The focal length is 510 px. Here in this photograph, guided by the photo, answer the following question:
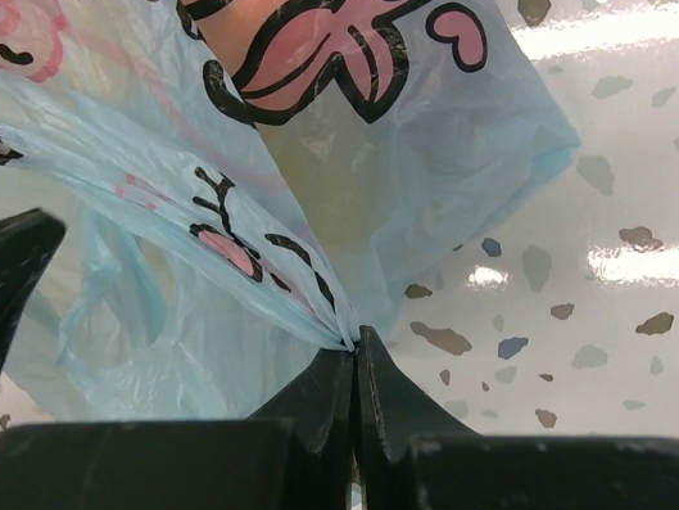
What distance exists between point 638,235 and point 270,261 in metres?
0.163

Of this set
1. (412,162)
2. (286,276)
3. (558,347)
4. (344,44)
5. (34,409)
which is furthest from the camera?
(34,409)

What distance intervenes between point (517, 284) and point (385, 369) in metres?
0.139

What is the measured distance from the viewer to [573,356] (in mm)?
225

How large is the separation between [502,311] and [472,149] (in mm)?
82

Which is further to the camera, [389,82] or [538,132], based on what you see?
[538,132]

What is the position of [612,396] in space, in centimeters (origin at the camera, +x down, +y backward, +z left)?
(6.5, -22.3, -12.6)

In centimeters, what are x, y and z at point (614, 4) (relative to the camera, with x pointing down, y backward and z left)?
(-9.5, -18.8, -10.4)

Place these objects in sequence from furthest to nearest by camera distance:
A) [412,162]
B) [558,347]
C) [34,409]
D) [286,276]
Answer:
[34,409] → [558,347] → [412,162] → [286,276]

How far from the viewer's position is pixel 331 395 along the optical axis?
94 millimetres

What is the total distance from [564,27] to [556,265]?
0.097 meters

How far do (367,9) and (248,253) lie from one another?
0.096 metres

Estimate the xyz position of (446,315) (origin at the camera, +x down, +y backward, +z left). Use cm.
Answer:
(2.9, -24.4, -5.2)

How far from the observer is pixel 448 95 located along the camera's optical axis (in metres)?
0.179

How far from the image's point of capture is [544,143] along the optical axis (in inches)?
7.95

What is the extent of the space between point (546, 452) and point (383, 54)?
6.28 inches

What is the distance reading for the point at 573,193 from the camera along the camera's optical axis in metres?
0.209

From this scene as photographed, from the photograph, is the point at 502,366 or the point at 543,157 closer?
the point at 543,157

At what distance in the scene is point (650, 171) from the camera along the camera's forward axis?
19.7cm

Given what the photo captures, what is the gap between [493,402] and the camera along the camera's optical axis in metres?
0.245

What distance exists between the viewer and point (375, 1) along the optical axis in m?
0.166

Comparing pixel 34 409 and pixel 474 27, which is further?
pixel 34 409

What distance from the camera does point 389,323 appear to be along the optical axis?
0.825ft
